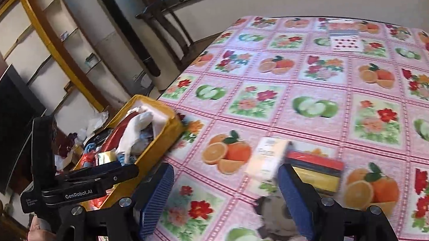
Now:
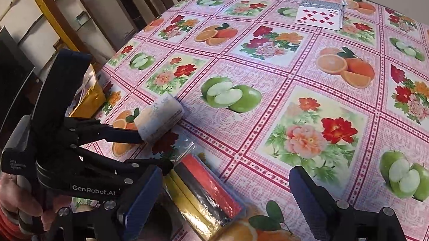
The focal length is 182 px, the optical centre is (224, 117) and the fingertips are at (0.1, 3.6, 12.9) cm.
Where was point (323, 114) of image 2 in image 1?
[376, 108]
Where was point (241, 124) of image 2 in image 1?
[334, 124]
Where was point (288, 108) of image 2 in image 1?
[357, 109]
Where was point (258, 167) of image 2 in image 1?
[356, 146]
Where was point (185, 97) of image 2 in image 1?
[282, 115]
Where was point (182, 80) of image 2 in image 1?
[270, 103]
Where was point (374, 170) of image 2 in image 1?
[412, 131]
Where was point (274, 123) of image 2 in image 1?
[353, 119]
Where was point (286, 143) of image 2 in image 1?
[364, 128]
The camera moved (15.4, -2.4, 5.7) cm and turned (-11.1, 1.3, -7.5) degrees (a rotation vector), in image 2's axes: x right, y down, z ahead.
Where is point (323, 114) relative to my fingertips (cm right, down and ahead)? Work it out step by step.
Same point in image 1: (376, 108)
Lens distortion: too large to triangulate
Depth ≈ 18.1 cm
Right of the camera ≈ 10.9 cm
Down from the camera ≈ -0.4 cm
From the fingertips = (right, down, depth) - fingertips = (10.9, -0.4, 18.1) - (0.1, 3.6, 12.9) = (10.8, -4.0, 5.2) cm
Is that point where the fingertips would close? no
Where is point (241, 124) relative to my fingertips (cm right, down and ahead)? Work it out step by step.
Same point in image 1: (334, 124)
Lens distortion: too large to triangulate
Depth ≈ 20.4 cm
Right of the camera = (x - centre x) * depth / focal length = (241 - 224) * 20.4 / 182 = 1.9 cm
Down from the camera = (y - centre y) * depth / focal length = (124 - 117) * 20.4 / 182 = 0.8 cm
From the fingertips = (right, down, depth) - fingertips = (1.9, 0.8, 20.4) - (0.1, 3.6, 12.9) = (1.8, -2.8, 7.5) cm
Is that point where the fingertips would close? no
